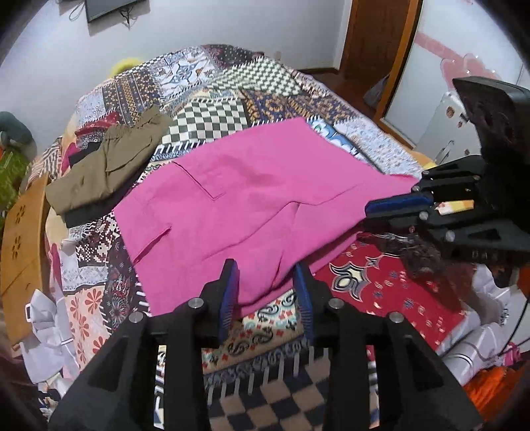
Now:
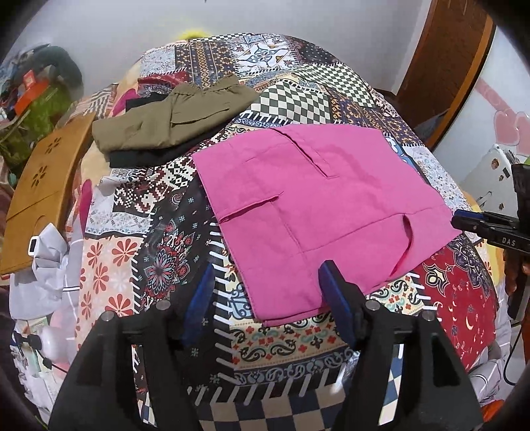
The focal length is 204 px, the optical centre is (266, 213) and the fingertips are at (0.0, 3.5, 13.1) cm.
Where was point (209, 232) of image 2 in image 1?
[135, 275]
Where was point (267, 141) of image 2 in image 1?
[166, 179]
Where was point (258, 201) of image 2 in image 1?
[155, 238]
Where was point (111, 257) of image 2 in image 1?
[86, 307]
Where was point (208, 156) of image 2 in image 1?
[123, 208]
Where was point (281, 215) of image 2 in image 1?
[174, 246]
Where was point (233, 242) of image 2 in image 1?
[145, 280]
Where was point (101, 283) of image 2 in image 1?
[84, 331]
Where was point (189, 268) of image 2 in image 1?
[129, 307]
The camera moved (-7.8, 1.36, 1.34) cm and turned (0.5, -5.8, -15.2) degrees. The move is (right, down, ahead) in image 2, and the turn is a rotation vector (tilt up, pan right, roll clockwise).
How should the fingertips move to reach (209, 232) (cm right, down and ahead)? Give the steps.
In image 1: (135, 275)
Lens distortion: too large to triangulate
Depth ≈ 16.8 cm
Right of the camera = (x - centre x) × depth / focal length = (209 - 266) × 16.8 / 204 = -4.7 cm
Down from the camera = (y - centre y) × depth / focal length = (232 - 213) × 16.8 / 204 = 1.6 cm
Offset = (right, down, depth) - fingertips = (-4.7, 1.6, 16.8) - (0.0, 3.5, 13.1) = (-4.7, -1.9, 3.7) cm
Is that point where the fingertips would close? no
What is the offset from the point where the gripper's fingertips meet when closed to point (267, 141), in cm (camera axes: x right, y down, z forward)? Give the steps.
In image 1: (166, 179)
Lens distortion: too large to triangulate
Depth ≈ 20.5 cm
Right of the camera ≈ 0.2 cm
Down from the camera ≈ -7.6 cm
Offset = (right, down, depth) - fingertips = (0.2, -7.6, 20.5) - (0.0, 3.5, 13.1) = (0.2, -11.1, 7.4) cm
Is that point where the fingertips would close? no
